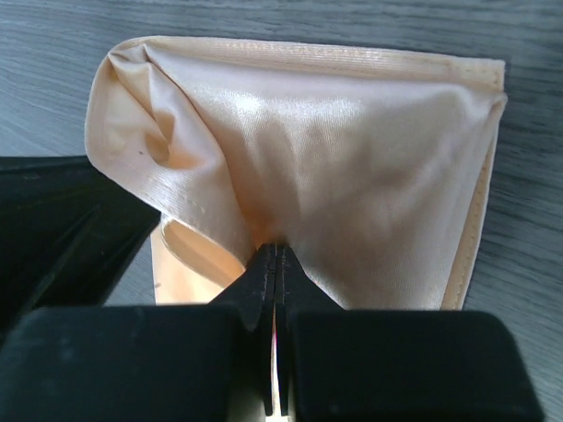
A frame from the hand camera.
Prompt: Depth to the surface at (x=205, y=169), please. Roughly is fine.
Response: about 13 cm

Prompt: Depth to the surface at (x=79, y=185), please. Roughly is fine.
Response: about 12 cm

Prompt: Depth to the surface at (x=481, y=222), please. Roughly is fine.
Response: about 10 cm

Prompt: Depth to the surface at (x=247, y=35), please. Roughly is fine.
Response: about 12 cm

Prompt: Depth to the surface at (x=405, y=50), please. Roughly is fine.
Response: about 9 cm

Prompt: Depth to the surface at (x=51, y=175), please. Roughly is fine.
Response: about 12 cm

